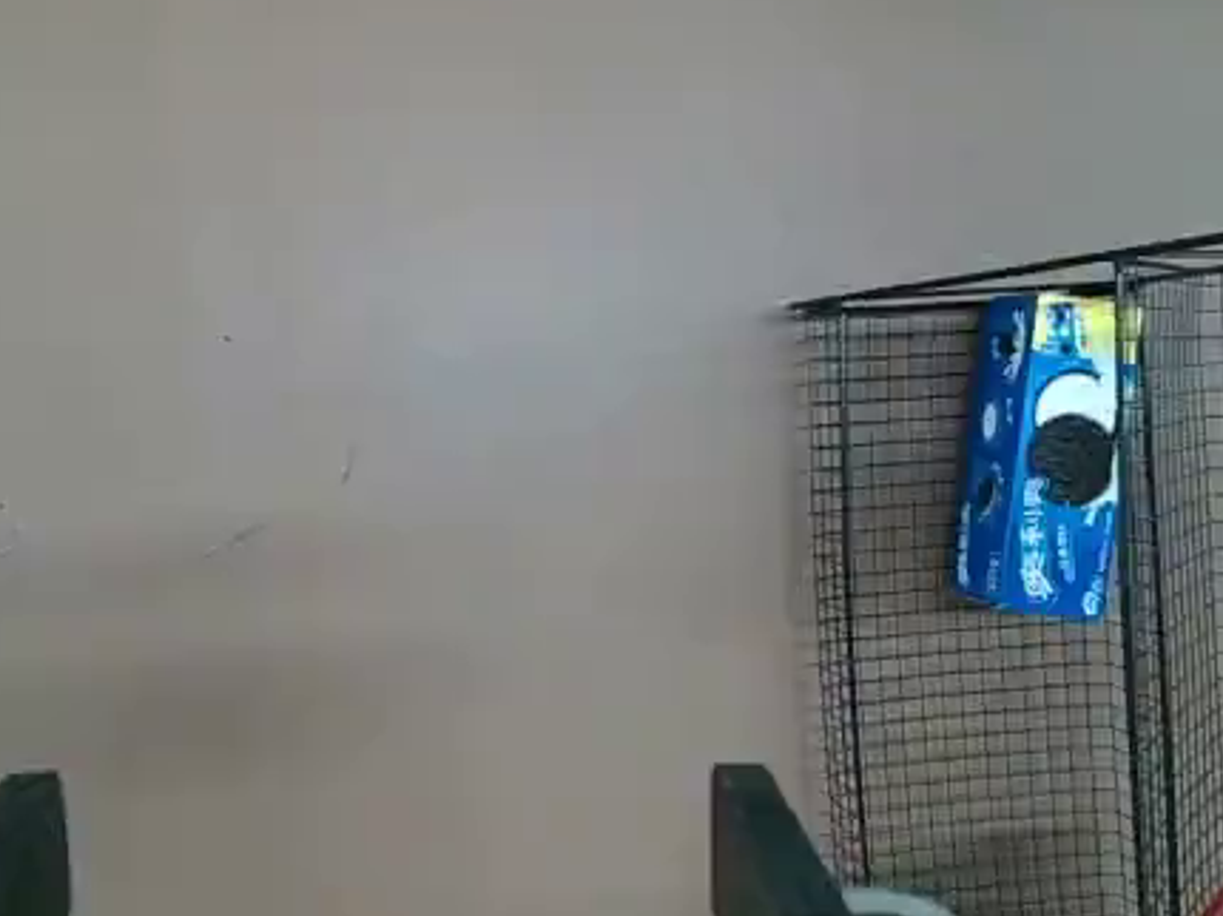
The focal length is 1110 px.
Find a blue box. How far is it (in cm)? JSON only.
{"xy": [1039, 502], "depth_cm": 58.9}
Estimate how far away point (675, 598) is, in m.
0.637
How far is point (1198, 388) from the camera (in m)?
0.666
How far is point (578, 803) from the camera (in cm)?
63.2
